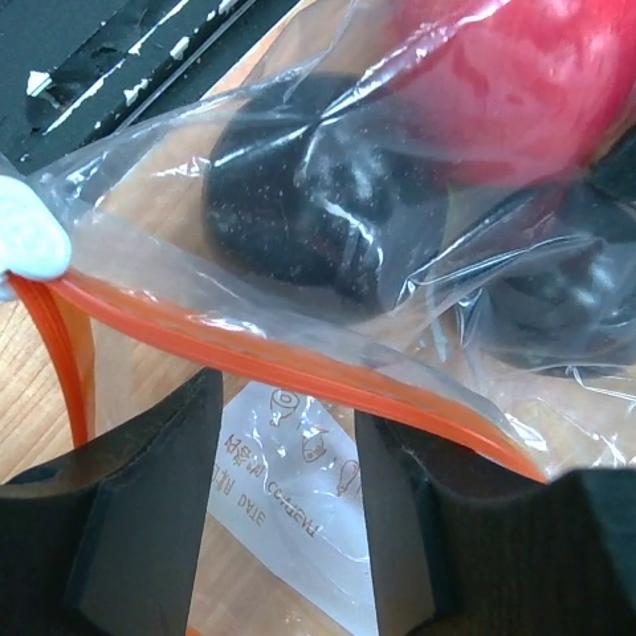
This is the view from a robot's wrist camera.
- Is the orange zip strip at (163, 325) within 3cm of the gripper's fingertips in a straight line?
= nope
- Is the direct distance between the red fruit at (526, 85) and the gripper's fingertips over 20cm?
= nope
